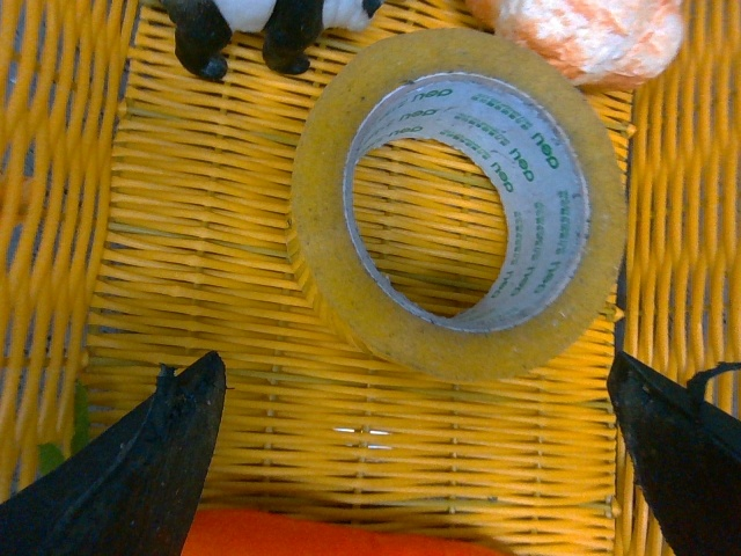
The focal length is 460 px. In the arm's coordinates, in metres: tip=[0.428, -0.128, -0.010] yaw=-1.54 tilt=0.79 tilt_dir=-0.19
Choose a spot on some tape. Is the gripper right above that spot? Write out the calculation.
Tape: at (464, 89)
Where the gripper would land: (347, 381)
Offset right in the picture ≈ 0.025 m
Offset up in the picture ≈ 0.092 m
Picture right, in the arm's axes = (cos(yaw), sin(yaw)) = (cos(-1.54), sin(-1.54)) = (0.031, -1.000)
Picture up, in the arm's axes = (-sin(yaw), cos(yaw)) = (1.000, 0.031)
Move = offset right · picture right + offset up · picture up = 0.025 · (0.031, -1.000) + 0.092 · (1.000, 0.031) = (0.093, -0.022) m
Target = tip + move = (0.428, -0.128) + (0.093, -0.022) = (0.521, -0.150) m
Distance to move = √(0.093² + (-0.022)²) = 0.096 m
Lined up (within 0.02 m)? 0.096 ≥ 0.02, so no
